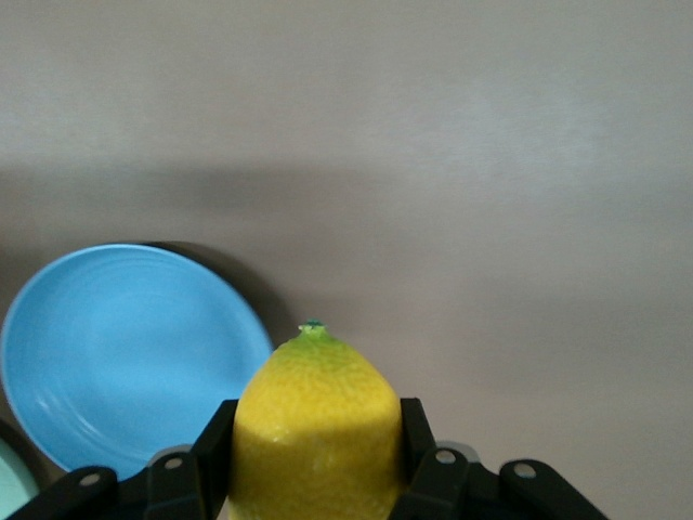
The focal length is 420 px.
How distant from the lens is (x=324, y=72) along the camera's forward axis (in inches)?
10.52

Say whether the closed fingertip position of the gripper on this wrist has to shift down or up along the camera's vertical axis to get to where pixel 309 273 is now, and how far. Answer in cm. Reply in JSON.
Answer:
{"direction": "up", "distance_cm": 5.1}

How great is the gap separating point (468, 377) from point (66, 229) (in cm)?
30.9

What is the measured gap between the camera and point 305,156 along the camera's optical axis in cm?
27.9

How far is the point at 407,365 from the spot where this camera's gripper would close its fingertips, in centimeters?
15.7

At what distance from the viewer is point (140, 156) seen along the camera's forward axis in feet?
0.925

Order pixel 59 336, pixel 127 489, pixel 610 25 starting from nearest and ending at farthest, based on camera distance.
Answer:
pixel 127 489 < pixel 610 25 < pixel 59 336

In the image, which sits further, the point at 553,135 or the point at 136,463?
the point at 136,463

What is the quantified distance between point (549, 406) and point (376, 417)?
0.817 feet

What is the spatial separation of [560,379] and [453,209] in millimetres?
152

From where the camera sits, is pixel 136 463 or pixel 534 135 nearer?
pixel 534 135

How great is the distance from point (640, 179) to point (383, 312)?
0.635ft

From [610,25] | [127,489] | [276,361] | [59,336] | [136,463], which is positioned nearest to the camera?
[127,489]

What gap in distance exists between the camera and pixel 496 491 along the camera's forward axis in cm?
10.5

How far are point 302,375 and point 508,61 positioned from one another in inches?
9.46

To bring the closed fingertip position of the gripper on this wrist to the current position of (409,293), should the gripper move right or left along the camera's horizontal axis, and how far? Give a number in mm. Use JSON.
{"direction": "right", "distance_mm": 54}

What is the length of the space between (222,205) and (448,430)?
23.8 centimetres

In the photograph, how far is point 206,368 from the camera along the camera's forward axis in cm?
30.3

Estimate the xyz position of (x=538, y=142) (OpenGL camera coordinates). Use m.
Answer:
(0.124, 0.078, -0.273)

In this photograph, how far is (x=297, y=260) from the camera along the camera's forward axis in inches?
11.62

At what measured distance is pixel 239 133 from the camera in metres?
0.277

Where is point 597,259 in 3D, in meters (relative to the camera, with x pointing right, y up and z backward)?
(0.172, 0.002, -0.289)

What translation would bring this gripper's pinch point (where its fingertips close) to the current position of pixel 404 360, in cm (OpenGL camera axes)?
(5.2, -1.3, -14.6)

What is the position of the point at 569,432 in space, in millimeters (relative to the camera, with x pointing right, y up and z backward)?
(169, -131, -319)

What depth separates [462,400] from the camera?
315mm

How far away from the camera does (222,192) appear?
286mm
